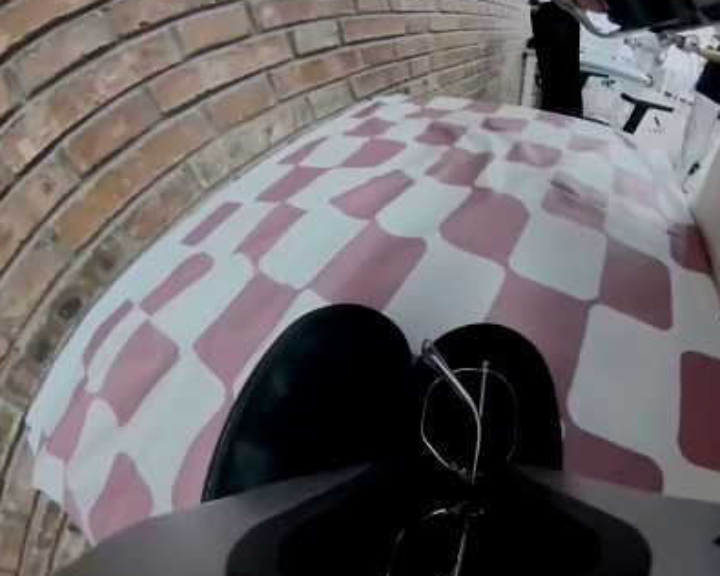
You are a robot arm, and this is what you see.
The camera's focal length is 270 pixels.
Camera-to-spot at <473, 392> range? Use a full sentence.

From the viewpoint of this photo, the spot at <473, 392> is 10.6 cm away.

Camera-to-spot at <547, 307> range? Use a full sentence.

From the viewpoint of this photo, the spot at <547, 307> is 15.7 cm away.

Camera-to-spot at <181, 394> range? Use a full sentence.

From the viewpoint of this photo, the spot at <181, 394> is 19.1 cm away.

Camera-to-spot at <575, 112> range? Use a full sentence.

From the viewpoint of this photo, the spot at <575, 112> is 82.3 cm away.

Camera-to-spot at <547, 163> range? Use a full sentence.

From the viewpoint of this photo, the spot at <547, 163> is 27.3 cm away.

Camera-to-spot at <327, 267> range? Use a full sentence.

From the viewpoint of this photo, the spot at <327, 267> is 23.2 cm away.

